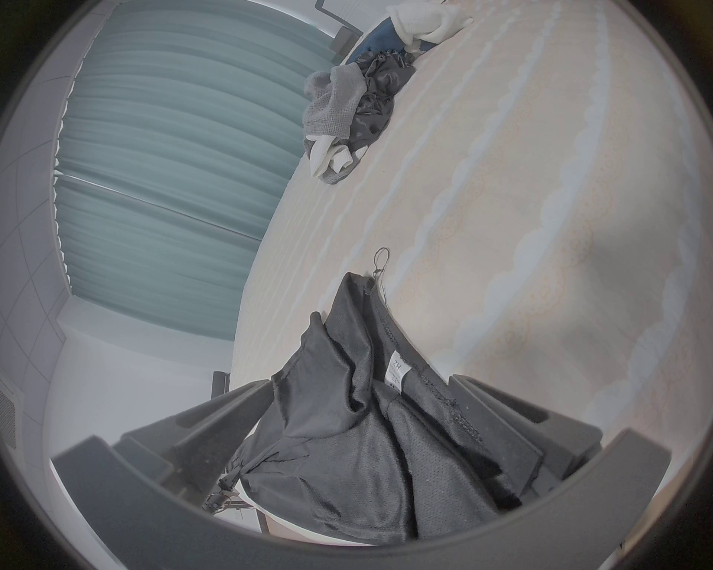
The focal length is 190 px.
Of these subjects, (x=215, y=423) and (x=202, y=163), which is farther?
(x=202, y=163)

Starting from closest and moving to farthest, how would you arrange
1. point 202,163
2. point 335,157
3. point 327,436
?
1. point 327,436
2. point 335,157
3. point 202,163

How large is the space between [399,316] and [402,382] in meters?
0.048

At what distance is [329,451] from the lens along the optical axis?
0.426 ft

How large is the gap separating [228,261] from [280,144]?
3.783ft

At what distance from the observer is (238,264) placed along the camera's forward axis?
5.597ft

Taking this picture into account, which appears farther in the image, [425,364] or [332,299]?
[332,299]

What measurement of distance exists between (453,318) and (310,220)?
1.198 ft

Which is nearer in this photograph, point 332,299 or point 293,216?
point 332,299

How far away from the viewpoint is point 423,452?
0.249 feet

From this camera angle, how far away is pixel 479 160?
0.372 feet

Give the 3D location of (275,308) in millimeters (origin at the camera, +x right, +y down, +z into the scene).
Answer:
(-190, 54, 433)

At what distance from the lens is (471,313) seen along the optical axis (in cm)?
10.1

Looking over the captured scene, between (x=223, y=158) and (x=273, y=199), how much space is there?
0.514 metres

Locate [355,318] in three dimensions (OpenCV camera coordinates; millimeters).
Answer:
(-1, 27, 155)

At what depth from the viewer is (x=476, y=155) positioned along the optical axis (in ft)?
0.381

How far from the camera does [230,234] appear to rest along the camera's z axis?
1490mm

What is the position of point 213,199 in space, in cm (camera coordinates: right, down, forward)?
(-114.4, -68.5, 124.7)

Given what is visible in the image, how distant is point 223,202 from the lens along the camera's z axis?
4.247 feet

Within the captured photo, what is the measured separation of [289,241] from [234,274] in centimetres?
163.9

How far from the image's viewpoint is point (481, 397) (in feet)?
0.206

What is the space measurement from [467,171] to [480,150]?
22 millimetres

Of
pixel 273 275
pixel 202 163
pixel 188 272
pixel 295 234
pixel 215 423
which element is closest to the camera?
pixel 215 423
